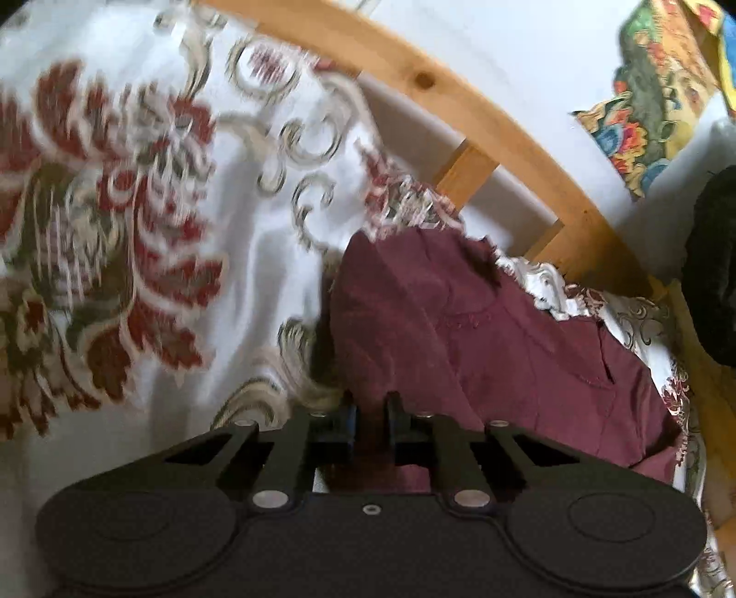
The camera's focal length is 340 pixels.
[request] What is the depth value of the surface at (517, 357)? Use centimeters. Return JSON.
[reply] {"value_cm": 25.4}
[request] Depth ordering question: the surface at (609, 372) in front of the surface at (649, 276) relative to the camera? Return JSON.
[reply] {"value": true}
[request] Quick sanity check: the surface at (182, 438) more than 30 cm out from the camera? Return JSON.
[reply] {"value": false}
